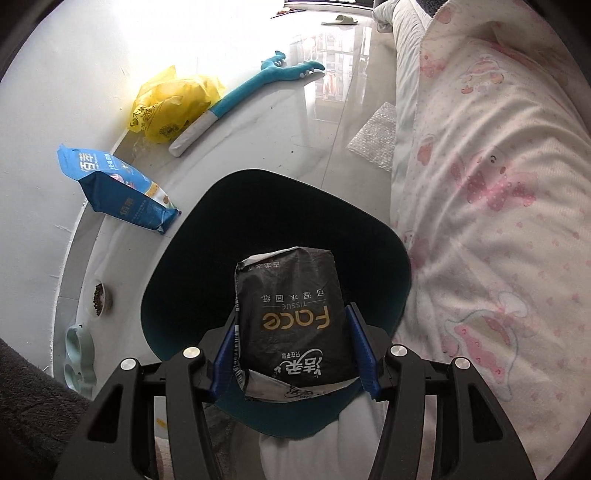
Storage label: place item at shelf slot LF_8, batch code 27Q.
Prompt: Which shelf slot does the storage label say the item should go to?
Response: Shelf slot LF_8

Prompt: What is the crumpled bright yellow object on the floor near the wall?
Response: It is a yellow plastic bag.

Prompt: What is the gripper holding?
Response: It is holding a black tissue pack with gold and white lettering.

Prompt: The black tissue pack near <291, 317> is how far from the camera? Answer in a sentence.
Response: The depth of the black tissue pack near <291, 317> is 10.1 centimeters.

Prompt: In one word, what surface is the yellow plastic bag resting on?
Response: Floor

